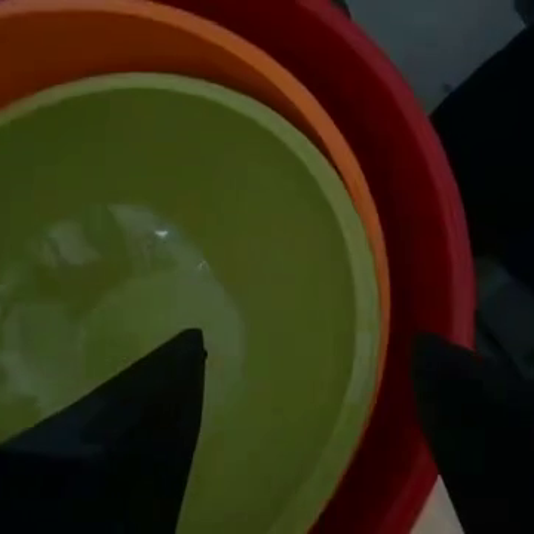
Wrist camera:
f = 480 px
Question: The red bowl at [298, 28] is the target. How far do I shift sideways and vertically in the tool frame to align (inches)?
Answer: left 0.1; up 3.1

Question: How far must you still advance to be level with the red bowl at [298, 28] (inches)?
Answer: 3.4

